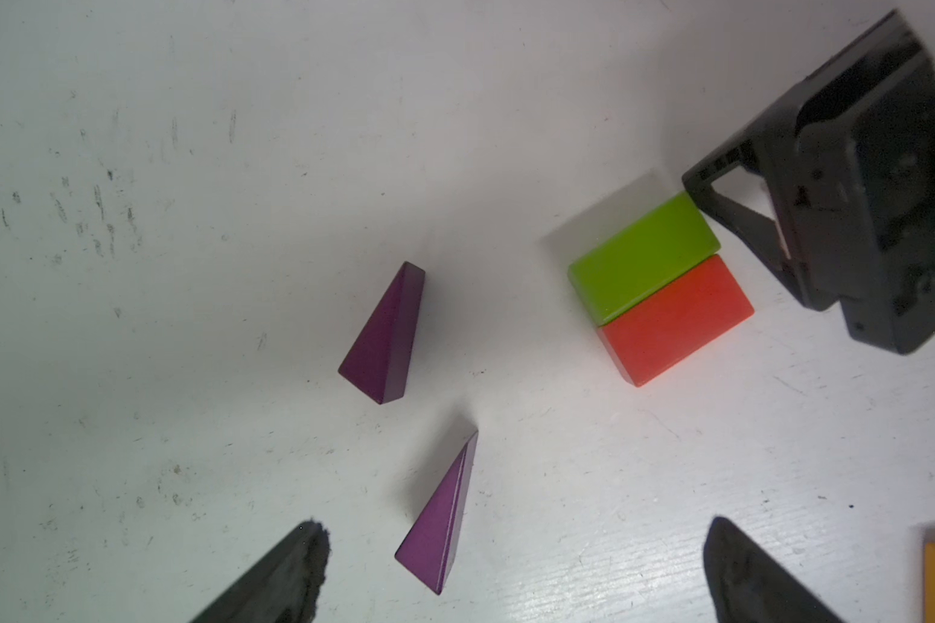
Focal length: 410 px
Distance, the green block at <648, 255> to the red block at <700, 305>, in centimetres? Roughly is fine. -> 3 centimeters
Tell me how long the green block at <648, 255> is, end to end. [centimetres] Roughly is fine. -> 6 centimeters
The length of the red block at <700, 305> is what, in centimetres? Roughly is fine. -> 6 centimeters
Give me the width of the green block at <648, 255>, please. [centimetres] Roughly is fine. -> 3 centimeters
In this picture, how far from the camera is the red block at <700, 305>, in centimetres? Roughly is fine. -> 18 centimeters
